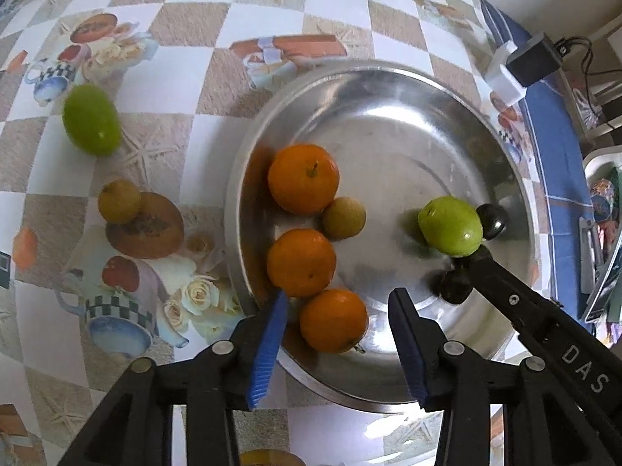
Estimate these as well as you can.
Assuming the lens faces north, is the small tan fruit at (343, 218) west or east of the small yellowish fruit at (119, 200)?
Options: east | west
east
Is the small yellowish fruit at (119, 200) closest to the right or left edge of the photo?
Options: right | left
left
